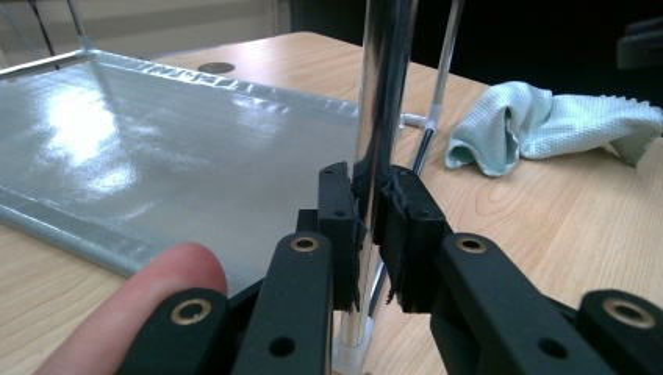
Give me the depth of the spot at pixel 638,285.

7.9 inches

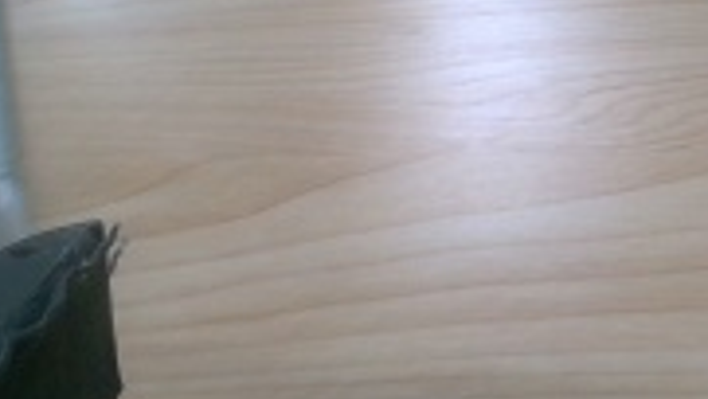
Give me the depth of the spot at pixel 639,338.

6.4 inches

